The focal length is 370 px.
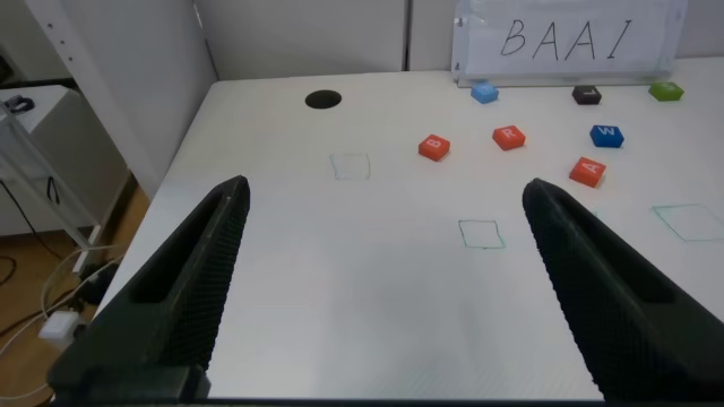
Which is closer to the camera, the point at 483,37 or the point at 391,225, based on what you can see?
the point at 391,225

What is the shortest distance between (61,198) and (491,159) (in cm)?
132.7

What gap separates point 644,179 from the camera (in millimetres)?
437

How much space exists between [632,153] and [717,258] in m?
0.165

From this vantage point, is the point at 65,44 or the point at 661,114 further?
the point at 661,114

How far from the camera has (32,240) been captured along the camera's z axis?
1.387m

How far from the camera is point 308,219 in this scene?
0.413 m

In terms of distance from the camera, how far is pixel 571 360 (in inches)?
11.62

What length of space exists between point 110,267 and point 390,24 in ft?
3.885

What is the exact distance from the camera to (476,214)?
0.409 m

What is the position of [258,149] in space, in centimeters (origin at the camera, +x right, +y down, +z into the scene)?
(-13.5, -7.3, 50.9)

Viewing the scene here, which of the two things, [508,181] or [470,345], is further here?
[508,181]

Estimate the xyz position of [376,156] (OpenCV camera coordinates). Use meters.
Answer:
(0.028, -0.061, 0.488)

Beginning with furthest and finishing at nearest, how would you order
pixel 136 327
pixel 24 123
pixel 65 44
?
1. pixel 24 123
2. pixel 65 44
3. pixel 136 327

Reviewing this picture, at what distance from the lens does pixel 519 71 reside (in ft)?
1.933

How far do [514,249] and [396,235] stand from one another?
0.398 feet

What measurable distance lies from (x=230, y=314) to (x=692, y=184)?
0.538 metres

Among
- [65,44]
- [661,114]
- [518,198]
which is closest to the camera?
[65,44]

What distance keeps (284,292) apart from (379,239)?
4.42 inches

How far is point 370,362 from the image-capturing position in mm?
300

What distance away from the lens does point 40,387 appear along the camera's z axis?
1010 mm

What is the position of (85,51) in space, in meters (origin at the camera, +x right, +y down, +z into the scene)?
(-0.258, -0.144, 0.346)

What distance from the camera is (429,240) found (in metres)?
0.387
